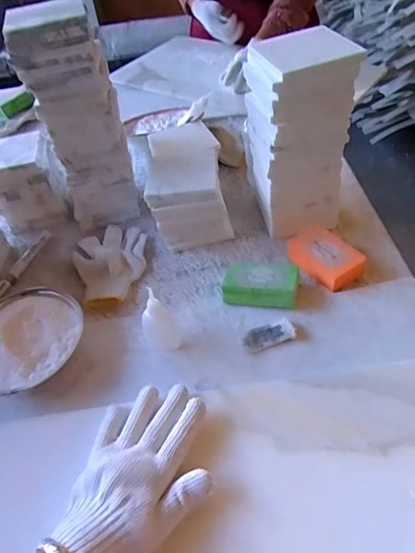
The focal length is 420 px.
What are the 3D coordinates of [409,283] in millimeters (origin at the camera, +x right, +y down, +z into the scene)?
(266, 9, 556)

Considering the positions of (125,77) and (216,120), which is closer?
(216,120)

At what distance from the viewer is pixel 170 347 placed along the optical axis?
20.64 inches

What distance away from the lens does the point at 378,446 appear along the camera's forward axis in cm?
41.0

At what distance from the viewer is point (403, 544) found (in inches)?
14.23

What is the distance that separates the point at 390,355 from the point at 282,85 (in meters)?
0.323

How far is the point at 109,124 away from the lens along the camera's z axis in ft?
2.044

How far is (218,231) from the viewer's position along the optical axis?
65.6 cm

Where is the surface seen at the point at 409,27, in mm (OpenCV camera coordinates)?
(850, -1046, 1781)

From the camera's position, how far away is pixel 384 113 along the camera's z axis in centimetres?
203.9

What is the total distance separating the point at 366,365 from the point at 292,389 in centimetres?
8.8

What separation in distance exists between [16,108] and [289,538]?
1024mm

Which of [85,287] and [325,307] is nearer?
[325,307]

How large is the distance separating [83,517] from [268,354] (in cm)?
25.2

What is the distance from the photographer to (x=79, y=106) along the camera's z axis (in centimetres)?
59.4

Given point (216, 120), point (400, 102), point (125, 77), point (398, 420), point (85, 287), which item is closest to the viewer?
point (398, 420)

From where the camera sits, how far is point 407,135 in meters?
2.099

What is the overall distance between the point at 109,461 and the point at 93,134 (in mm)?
452

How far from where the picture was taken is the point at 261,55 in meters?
0.494

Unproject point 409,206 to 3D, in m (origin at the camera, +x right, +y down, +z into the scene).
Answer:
(0.939, -0.326, 1.966)

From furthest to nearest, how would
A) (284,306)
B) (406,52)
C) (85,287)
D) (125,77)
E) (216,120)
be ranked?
(406,52), (125,77), (216,120), (85,287), (284,306)

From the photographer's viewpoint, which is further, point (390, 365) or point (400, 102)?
point (400, 102)

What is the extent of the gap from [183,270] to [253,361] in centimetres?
19.5
